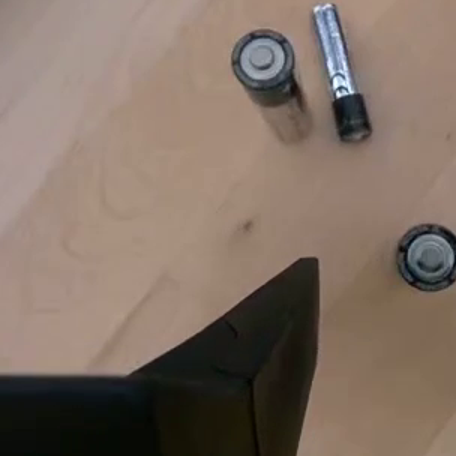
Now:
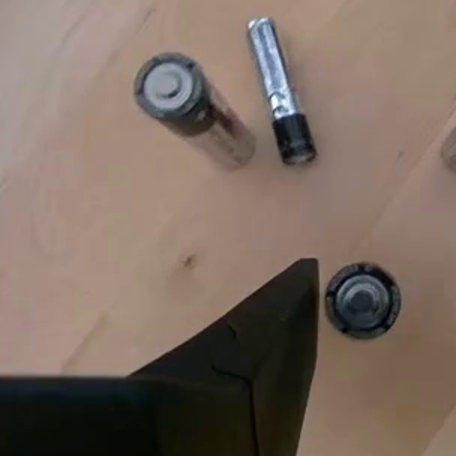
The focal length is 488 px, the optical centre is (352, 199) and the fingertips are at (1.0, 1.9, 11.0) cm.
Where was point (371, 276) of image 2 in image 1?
[438, 235]
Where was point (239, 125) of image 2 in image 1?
[305, 101]
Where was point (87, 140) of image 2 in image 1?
[157, 108]
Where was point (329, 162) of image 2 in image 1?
[381, 141]
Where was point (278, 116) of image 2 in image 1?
[338, 95]
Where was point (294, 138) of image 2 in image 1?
[353, 117]
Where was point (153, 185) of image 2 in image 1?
[217, 153]
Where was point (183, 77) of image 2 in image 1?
[277, 51]
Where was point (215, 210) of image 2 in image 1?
[274, 180]
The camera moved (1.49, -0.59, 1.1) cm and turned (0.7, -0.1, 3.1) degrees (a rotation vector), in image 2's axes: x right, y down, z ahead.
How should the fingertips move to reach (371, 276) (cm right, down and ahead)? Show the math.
Same point in image 1: (438, 235)
Lens distortion: small
Corrected for the turn = (438, 235) rotated by (-0.7, 0.1, -3.1) degrees = (441, 236)
Parallax in x = 441 − 371 = 70 px
Pixels from centre = 441 − 352 = 89 px
Depth = (focal length × move right − pixels from centre × move ahead) ÷ parallax = (488 × 1.49 − 89 × 1.1) ÷ 70 = (727.12 − 97.9) ÷ 70 = 629.22 ÷ 70 = 9.0 cm
Right of the camera = (x − centre x) × depth ÷ focal length = (371 − 352) × 9.0 ÷ 488 = 0.4 cm
Down from the camera = (y − centre y) × depth ÷ focal length = (276 − 199) × 9.0 ÷ 488 = 1.4 cm
Offset = (right, down, depth) − fingertips = (0.4, 1.4, 9.0) − (1.0, 1.9, 11.0) = (-0.6, -0.5, -2.0) cm
Between the fingers? maybe
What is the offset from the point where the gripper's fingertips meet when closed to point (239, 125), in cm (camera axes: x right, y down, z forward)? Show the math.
Same point in image 1: (305, 101)
Lens distortion: small
Corrected for the turn = (305, 101) rotated by (-0.7, 0.1, -3.1) degrees = (301, 110)
Parallax in x = 301 − 239 = 62 px
Pixels from centre = 301 − 352 = -51 px
Depth = (focal length × move right − pixels from centre × move ahead) ÷ parallax = (488 × 1.49 − (-51) × 1.1) ÷ 62 = (727.12 − (-56.1)) ÷ 62 = 783.22 ÷ 62 = 12.6 cm
Right of the camera = (x − centre x) × depth ÷ focal length = (239 − 352) × 12.6 ÷ 488 = -2.9 cm
Down from the camera = (y − centre y) × depth ÷ focal length = (125 − 199) × 12.6 ÷ 488 = -1.9 cm
Offset = (right, down, depth) − fingertips = (-2.9, -1.9, 12.6) − (1.0, 1.9, 11.0) = (-3.9, -3.8, 1.6) cm
Between the fingers? no
